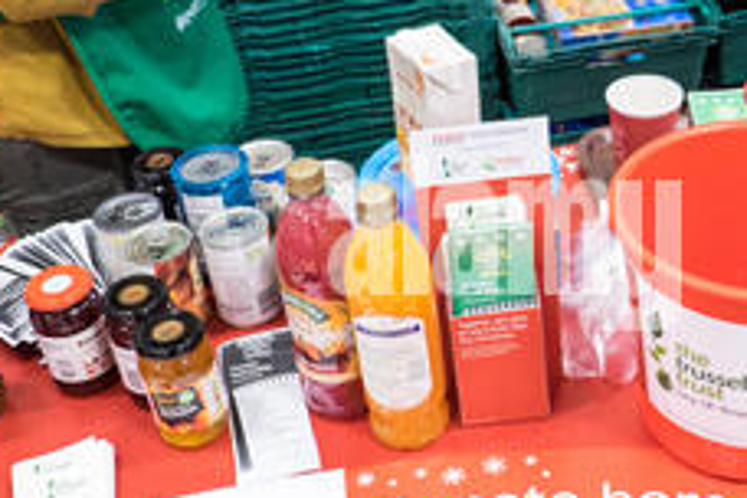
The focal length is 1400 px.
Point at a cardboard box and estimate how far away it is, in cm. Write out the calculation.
Location: (496, 178)
Edges: (457, 129), (558, 381)
Size in the image = sqrt((558 - 457)^2 + (381 - 129)^2) = 271 px
True size ≈ 22.6 cm
Distance = focal length * true size / size in the image = 1400 * 22.6 / 271 = 116.8 cm
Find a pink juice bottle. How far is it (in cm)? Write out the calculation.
Location: (319, 293)
Edges: (299, 158), (335, 417)
Size in the image = sqrt((335 - 299)^2 + (417 - 158)^2) = 261 px
True size ≈ 22.2 cm
Distance = focal length * true size / size in the image = 1400 * 22.2 / 261 = 119.1 cm
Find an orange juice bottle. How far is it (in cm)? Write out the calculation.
Location: (394, 325)
Edges: (375, 185), (414, 447)
Size in the image = sqrt((414 - 375)^2 + (447 - 185)^2) = 265 px
True size ≈ 21.5 cm
Distance = focal length * true size / size in the image = 1400 * 21.5 / 265 = 113.6 cm
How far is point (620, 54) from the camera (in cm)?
242.1
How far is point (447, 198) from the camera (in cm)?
115.5
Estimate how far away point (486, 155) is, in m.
1.167
